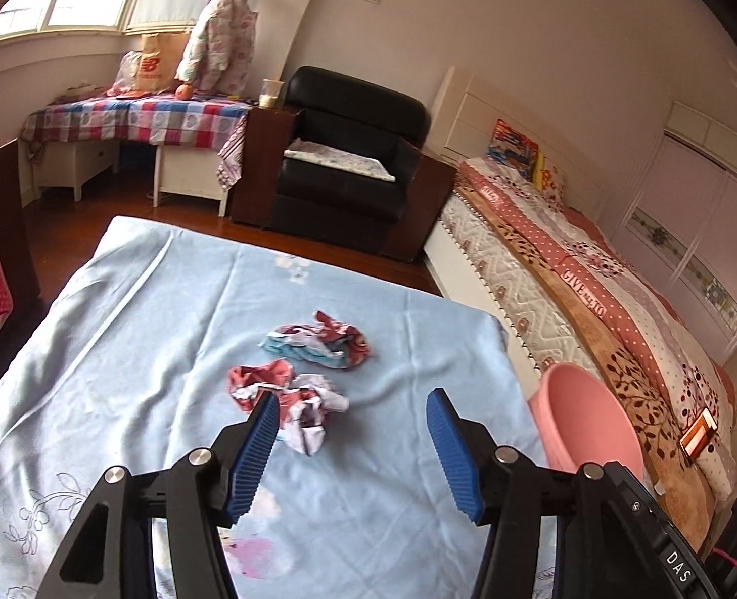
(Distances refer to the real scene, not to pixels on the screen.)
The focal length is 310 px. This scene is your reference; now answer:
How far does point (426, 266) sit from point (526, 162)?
1.052 metres

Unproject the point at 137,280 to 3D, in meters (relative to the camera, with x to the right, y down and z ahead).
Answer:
(-0.234, -0.023, 0.253)

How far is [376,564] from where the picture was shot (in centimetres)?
14.9

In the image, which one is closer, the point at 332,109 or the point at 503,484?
the point at 503,484

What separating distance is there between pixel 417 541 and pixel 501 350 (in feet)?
0.859

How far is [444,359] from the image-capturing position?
334 mm

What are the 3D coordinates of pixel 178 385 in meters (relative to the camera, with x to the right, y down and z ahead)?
(-0.146, 0.065, 0.201)

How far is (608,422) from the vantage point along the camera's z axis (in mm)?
345

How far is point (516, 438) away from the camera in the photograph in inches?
10.76

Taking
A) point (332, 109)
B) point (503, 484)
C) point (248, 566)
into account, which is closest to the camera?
point (503, 484)

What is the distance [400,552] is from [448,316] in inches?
11.37

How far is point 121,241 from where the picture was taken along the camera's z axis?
0.877 feet

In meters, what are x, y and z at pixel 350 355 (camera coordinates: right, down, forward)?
(-0.017, 0.052, 0.283)

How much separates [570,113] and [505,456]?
8.531ft

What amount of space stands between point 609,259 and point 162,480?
3.843 ft

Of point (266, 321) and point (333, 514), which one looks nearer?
point (333, 514)

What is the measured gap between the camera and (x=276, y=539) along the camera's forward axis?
0.475 ft

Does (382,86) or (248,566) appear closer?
(248,566)

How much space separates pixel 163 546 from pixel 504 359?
38.9 cm

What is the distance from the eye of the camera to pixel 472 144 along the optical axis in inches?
67.28

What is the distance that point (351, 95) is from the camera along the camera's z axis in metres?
1.452

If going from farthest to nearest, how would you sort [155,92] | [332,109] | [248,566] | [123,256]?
[332,109], [155,92], [123,256], [248,566]

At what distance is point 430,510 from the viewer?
7.63 inches
